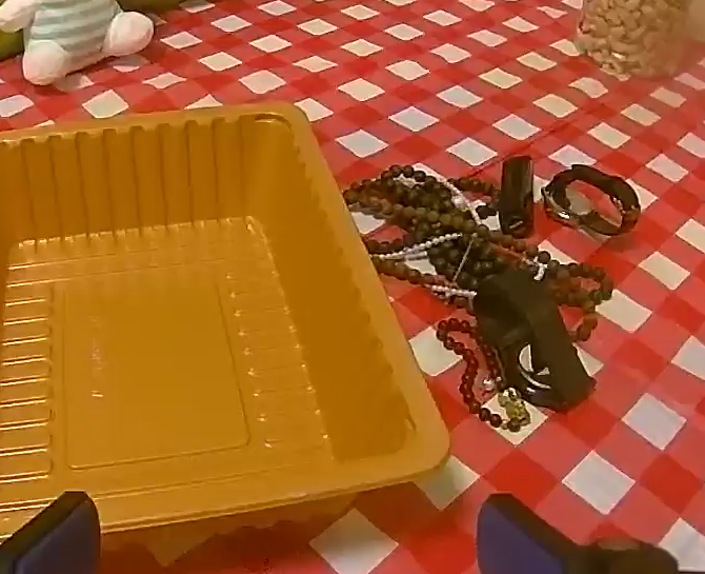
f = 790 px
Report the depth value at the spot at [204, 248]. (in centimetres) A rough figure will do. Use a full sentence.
Measured from the camera, the spot at [204, 248] is 45 cm away.
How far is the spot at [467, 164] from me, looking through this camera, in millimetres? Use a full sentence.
The spot at [467, 164] lies at roughly 531 mm from the camera.
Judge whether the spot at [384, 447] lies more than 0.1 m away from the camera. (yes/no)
Yes.
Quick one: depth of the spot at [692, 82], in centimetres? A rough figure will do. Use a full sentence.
The camera sees the spot at [692, 82] at a depth of 66 cm.
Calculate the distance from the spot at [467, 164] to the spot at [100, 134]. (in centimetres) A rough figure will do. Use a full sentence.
As the crow flies, the spot at [467, 164] to the spot at [100, 134] is 25 cm.
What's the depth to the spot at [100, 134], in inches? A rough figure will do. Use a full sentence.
The depth of the spot at [100, 134] is 17 in.
